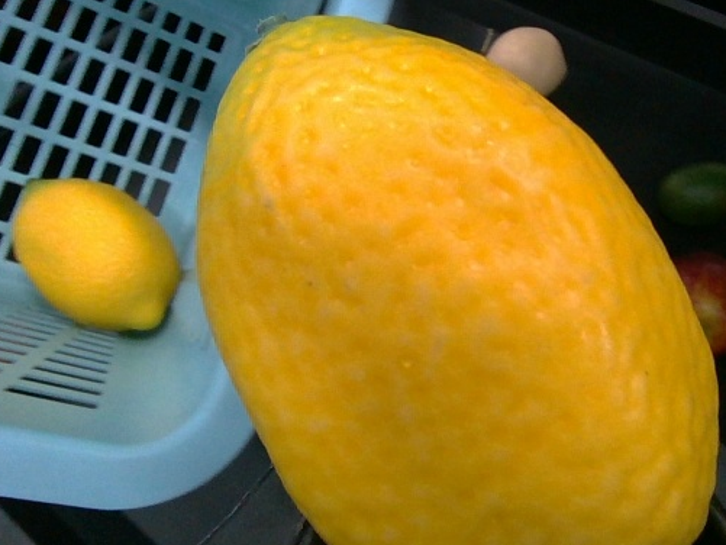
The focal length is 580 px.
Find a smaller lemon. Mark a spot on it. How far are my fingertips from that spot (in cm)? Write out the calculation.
Where the fingertips would meet: pixel (489, 390), depth: about 10.0 cm
Smaller lemon: pixel (97, 255), depth: about 25.2 cm
Ahead = object depth - fingertip depth = 25.2 - 10.0 = 15.2 cm
Right of the fingertips: about -16.0 cm
Down from the fingertips: about -2.5 cm
Total distance = sqrt(ahead^2 + right^2 + down^2) = sqrt(15.2^2 + (-16.0)^2 + (-2.5)^2) = 22.2 cm
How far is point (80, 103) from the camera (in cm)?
32.8
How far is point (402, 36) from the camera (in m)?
0.07
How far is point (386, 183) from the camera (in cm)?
5.9
